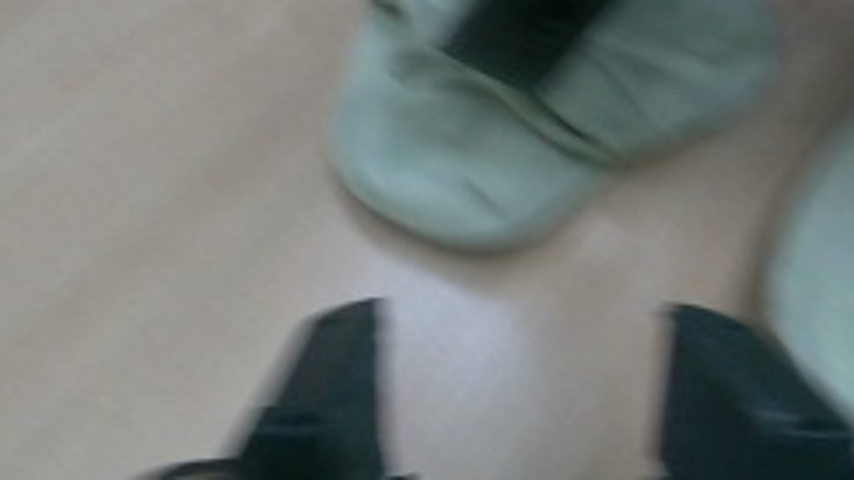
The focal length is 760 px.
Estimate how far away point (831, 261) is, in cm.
16.9
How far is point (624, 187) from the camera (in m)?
0.187
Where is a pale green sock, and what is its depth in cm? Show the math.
Pixel: (474, 159)
Opposite edges: (341, 103), (740, 109)
Span in pixels = √((740 - 341)² + (109 - 103)²) = 399 px
True span ≈ 10.6 cm
Distance = focal length × true span / span in pixels = 760 × 10.6 / 399 = 20.2 cm
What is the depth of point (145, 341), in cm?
17.8
